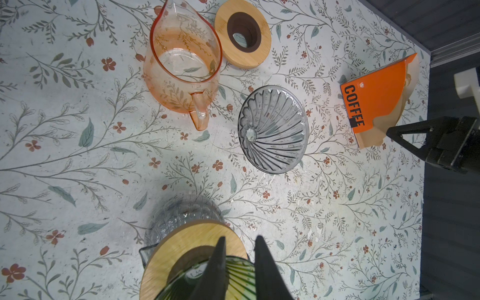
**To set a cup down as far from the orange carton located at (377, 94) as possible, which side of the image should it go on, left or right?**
left

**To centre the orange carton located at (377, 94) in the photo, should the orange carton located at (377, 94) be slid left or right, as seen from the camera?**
left

